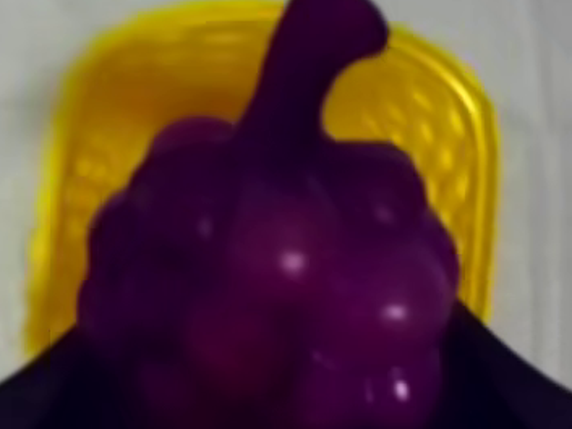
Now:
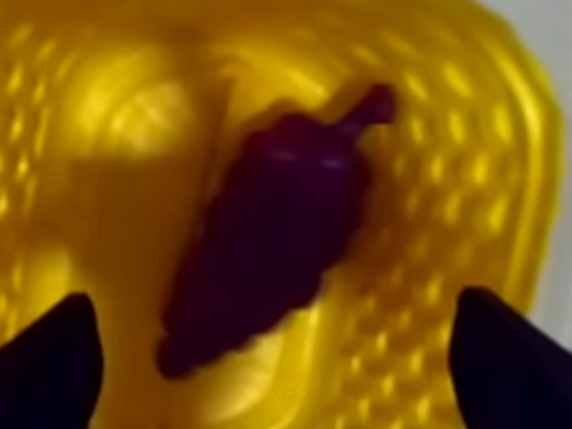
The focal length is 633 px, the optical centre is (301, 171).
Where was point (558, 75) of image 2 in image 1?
[507, 84]
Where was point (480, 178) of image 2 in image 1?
[447, 164]
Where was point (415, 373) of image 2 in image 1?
hidden
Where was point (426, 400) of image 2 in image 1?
hidden
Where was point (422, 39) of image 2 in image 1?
[389, 71]
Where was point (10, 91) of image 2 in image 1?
[103, 146]
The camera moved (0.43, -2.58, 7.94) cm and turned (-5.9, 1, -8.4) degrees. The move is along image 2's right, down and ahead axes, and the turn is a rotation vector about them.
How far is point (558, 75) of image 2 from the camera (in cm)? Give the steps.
Match in image 1: (507, 84)
Lens distortion: too large to triangulate
Depth by eye ~ 28.1 cm
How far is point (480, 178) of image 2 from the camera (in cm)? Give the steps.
Match in image 1: (447, 164)
Lens distortion: small
With the camera's turn undone = (447, 164) rotated by (5.9, -1, 8.4) degrees = (440, 120)
Shift in y = 120 - 178 = -58 px
Pixels from centre = 120 - 171 = -51 px
Depth = (focal length * move down - pixels from centre * move ahead) / shift = (633 * (-2.58) - (-51) * 7.94) / (-58) = (-1633.14 - (-404.94)) / (-58) = -1228.2 / (-58) = 21.2 cm
